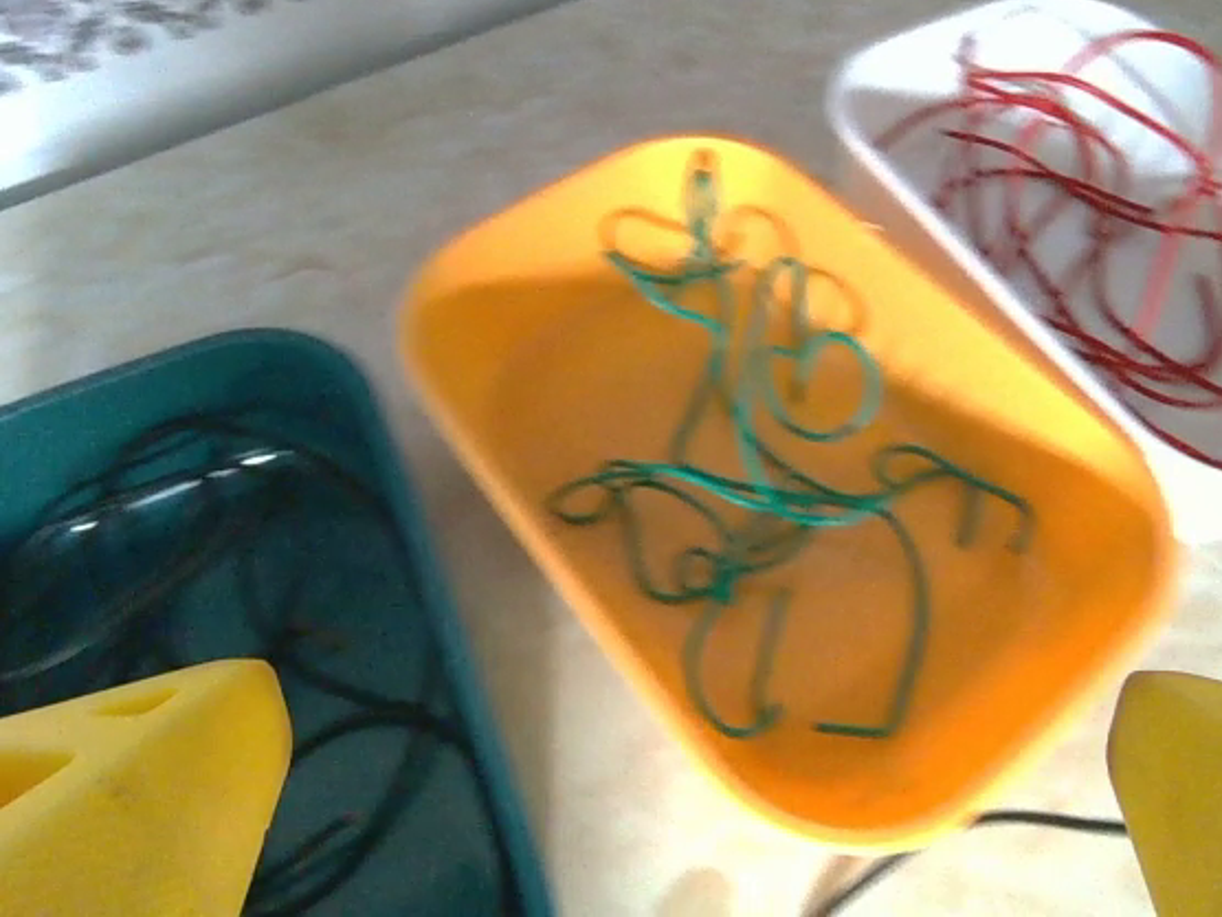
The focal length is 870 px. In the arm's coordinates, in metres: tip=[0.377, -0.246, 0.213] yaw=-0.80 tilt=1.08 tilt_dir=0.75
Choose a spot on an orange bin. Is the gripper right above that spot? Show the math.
Orange bin: at (550, 372)
Where the gripper would land: (673, 899)
Offset right in the picture ≈ -0.053 m
Offset up in the picture ≈ 0.185 m
Picture right, in the arm's axes = (cos(yaw), sin(yaw)) = (cos(-0.80), sin(-0.80)) = (0.697, -0.717)
Picture up, in the arm's axes = (-sin(yaw), cos(yaw)) = (0.717, 0.697)
Move = offset right * picture right + offset up * picture up = -0.053 * (0.697, -0.717) + 0.185 * (0.717, 0.697) = (0.096, 0.167) m
Goal = tip + move = (0.377, -0.246) + (0.096, 0.167) = (0.473, -0.079) m
Distance to move = sqrt(0.096^2 + 0.167^2) = 0.193 m
Lined up (within 0.02 m)? 0.193 >= 0.02, so no
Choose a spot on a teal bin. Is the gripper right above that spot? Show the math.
Teal bin: at (260, 533)
Where the gripper would land: (673, 899)
Offset right in the picture ≈ -0.152 m
Offset up in the picture ≈ 0.114 m
Picture right, in the arm's axes = (cos(yaw), sin(yaw)) = (cos(-0.80), sin(-0.80)) = (0.697, -0.717)
Picture up, in the arm's axes = (-sin(yaw), cos(yaw)) = (0.717, 0.697)
Move = offset right * picture right + offset up * picture up = -0.152 * (0.697, -0.717) + 0.114 * (0.717, 0.697) = (-0.024, 0.188) m
Goal = tip + move = (0.377, -0.246) + (-0.024, 0.188) = (0.353, -0.058) m
Distance to move = sqrt((-0.024)^2 + 0.188^2) = 0.190 m
Lined up (within 0.02 m)? 0.190 >= 0.02, so no
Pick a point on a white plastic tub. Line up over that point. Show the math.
White plastic tub: at (1034, 31)
Where the gripper would land: (673, 899)
Offset right in the picture ≈ 0.161 m
Offset up in the picture ≈ 0.345 m
Picture right, in the arm's axes = (cos(yaw), sin(yaw)) = (cos(-0.80), sin(-0.80)) = (0.697, -0.717)
Picture up, in the arm's axes = (-sin(yaw), cos(yaw)) = (0.717, 0.697)
Move = offset right * picture right + offset up * picture up = 0.161 * (0.697, -0.717) + 0.345 * (0.717, 0.697) = (0.360, 0.125) m
Goal = tip + move = (0.377, -0.246) + (0.360, 0.125) = (0.737, -0.121) m
Distance to move = sqrt(0.360^2 + 0.125^2) = 0.381 m
Already lined up (within 0.02 m)? 0.381 >= 0.02, so no
